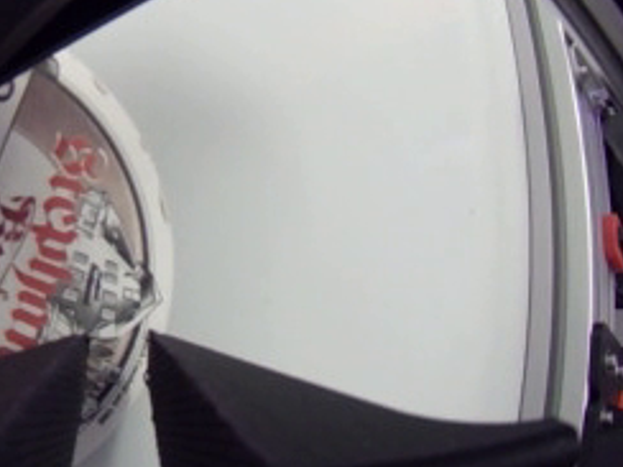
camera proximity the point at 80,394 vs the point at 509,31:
The point at 80,394.
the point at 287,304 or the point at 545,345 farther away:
The point at 545,345.
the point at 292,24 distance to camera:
18.6 cm.
